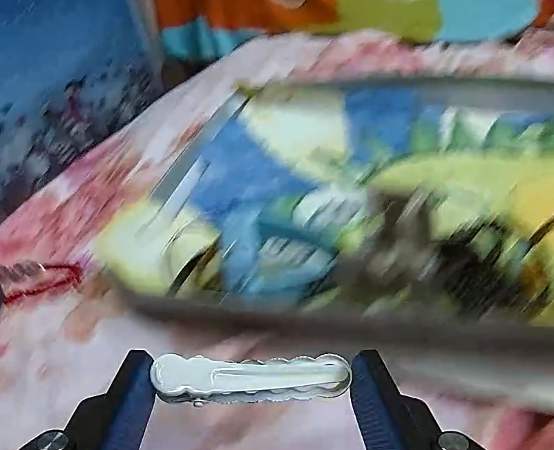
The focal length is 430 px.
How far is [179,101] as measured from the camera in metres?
0.535

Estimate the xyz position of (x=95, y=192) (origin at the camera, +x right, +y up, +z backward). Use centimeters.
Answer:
(-19.2, 3.6, -42.2)

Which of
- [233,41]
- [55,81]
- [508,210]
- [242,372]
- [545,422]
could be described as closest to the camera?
[242,372]

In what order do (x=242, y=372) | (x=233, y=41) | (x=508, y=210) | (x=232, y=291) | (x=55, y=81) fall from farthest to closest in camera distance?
(x=233, y=41) → (x=55, y=81) → (x=508, y=210) → (x=232, y=291) → (x=242, y=372)

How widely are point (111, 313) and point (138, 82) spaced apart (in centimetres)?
116.0

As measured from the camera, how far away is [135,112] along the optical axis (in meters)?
1.230

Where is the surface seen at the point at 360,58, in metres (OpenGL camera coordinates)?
(0.113, 0.221, -0.525)

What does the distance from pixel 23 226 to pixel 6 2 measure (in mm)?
762

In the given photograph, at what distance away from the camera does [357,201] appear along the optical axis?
28.2cm

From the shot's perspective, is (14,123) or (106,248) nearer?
(106,248)

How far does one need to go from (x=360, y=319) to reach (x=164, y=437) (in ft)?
0.353

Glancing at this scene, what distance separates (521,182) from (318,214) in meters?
0.146

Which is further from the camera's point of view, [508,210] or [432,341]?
[508,210]

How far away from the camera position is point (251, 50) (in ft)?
2.347

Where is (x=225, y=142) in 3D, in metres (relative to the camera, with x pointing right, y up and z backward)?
(-0.045, 0.073, -0.368)

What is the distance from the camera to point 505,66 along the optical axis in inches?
22.63

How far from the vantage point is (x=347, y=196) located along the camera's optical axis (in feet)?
0.957

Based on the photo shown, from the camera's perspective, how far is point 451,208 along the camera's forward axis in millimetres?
255

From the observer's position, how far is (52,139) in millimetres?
941

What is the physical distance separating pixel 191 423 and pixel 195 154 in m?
0.224

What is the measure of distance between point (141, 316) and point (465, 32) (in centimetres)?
109.1

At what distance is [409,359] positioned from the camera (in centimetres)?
18.6

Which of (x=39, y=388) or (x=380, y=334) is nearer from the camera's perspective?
(x=380, y=334)
